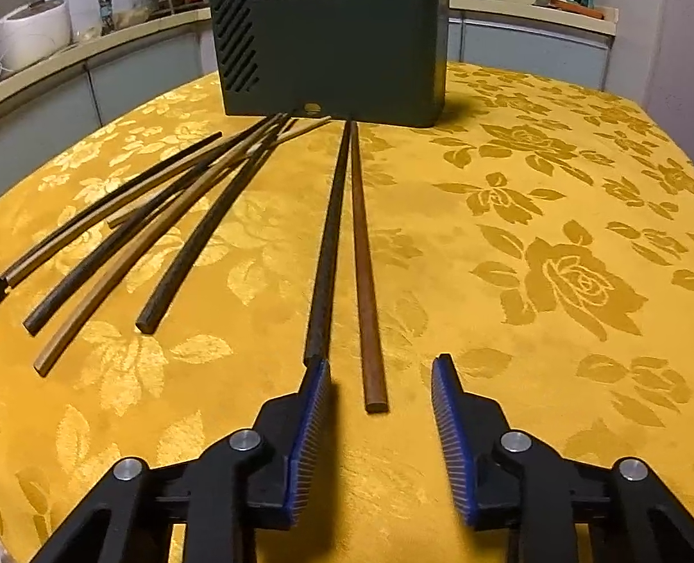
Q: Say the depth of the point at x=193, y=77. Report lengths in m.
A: 1.083 meters
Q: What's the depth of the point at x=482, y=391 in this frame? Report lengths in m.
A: 0.124 meters
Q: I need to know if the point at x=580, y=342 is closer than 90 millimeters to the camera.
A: No
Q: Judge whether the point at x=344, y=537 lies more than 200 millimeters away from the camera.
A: No
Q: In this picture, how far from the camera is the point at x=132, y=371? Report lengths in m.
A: 0.137 meters
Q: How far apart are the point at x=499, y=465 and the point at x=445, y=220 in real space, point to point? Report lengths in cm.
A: 14.9 centimeters
